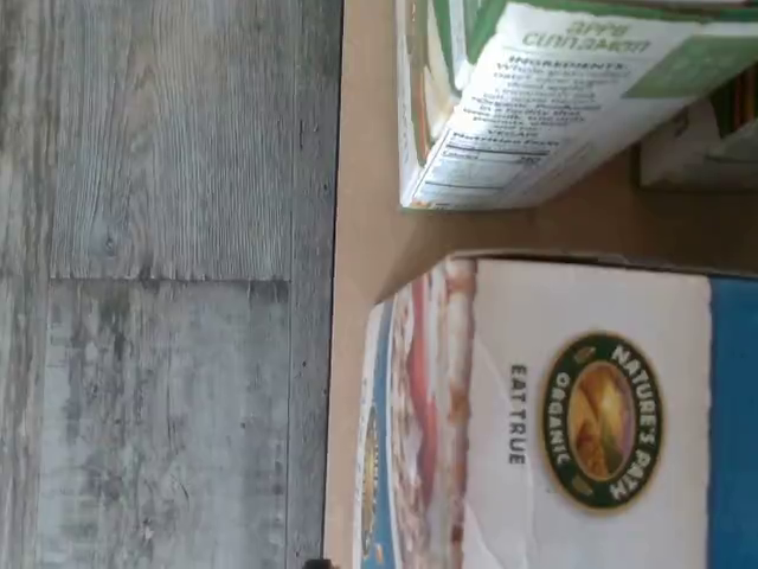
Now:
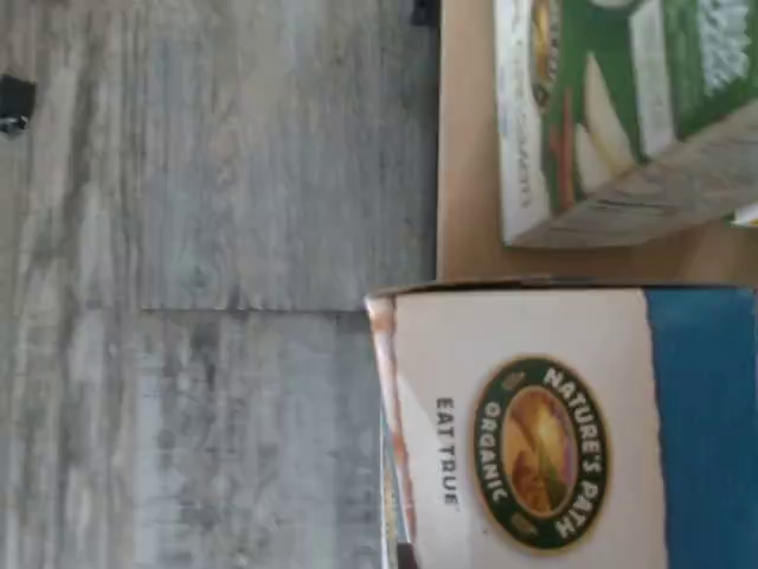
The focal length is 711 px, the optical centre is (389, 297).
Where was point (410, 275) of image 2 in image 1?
[327, 241]
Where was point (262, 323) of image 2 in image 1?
[173, 292]
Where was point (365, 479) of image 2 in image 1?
[276, 451]
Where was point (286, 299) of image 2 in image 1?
[199, 268]
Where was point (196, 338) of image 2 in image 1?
[105, 308]
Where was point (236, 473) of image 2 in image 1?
[144, 445]
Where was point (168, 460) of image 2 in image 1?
[75, 431]
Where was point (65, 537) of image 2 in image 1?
out of view
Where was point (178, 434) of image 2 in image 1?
[85, 405]
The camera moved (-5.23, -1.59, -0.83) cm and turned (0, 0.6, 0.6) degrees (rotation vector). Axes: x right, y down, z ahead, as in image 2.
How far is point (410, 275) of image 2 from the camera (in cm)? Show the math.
Match in image 1: (327, 241)
Lens distortion: small
Without the rotation = (327, 241) rotated by (0, -0.6, -0.6) degrees = (319, 242)
Disparity in x = 319 − 410 = -91 px
Pixels from centre = 319 − 389 = -70 px
Depth = (focal length × move right − pixels from centre × move ahead) / disparity = (711 × (-5.23) − (-70) × (-0.83)) / (-91) = (-3718.53 − 58.1) / (-91) = -3776.63 / (-91) = 41.5 cm
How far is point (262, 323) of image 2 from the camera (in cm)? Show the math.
Match in image 1: (173, 292)
Lens distortion: small
Without the rotation = (173, 292) rotated by (0, -0.6, -0.6) degrees = (165, 294)
Disparity in x = 165 − 262 = -97 px
Pixels from centre = 165 − 389 = -224 px
Depth = (focal length × move right − pixels from centre × move ahead) / disparity = (711 × (-5.23) − (-224) × (-0.83)) / (-97) = (-3718.53 − 185.92) / (-97) = -3904.45 / (-97) = 40.3 cm
